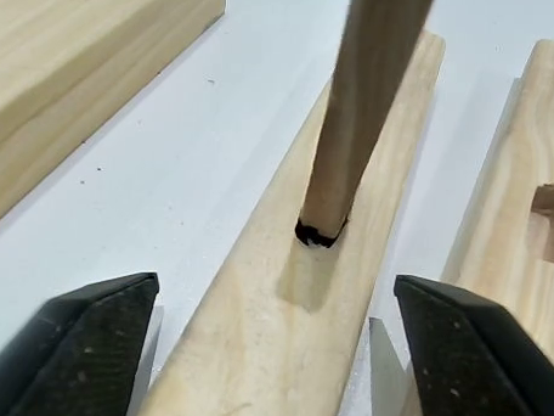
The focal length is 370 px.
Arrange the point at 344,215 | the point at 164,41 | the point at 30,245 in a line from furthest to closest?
the point at 164,41 > the point at 30,245 > the point at 344,215

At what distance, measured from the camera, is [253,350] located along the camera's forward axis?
81 mm

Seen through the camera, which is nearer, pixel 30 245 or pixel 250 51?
pixel 30 245

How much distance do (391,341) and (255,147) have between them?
0.092 meters

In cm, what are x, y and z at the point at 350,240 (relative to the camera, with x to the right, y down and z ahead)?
(2.0, 0.9, 10.1)

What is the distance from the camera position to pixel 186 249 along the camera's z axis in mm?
124

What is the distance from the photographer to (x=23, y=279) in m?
0.116

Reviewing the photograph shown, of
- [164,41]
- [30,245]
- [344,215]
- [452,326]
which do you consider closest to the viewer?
[452,326]

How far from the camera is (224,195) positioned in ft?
0.458

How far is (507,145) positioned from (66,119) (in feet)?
0.535

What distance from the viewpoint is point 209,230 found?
129mm

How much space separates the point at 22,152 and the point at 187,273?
0.075 meters

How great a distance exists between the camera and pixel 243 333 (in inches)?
3.28

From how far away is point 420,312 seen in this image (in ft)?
0.261

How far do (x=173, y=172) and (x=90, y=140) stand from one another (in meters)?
0.040

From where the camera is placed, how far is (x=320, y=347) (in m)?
0.082

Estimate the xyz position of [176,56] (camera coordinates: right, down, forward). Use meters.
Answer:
(-0.051, -0.075, 0.200)

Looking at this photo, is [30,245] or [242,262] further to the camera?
[30,245]

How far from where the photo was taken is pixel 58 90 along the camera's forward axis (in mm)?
143

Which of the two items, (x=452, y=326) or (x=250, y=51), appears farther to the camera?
(x=250, y=51)

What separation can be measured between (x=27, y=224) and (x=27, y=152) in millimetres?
27

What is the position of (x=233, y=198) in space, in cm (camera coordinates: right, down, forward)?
(-1.6, -0.3, 13.8)
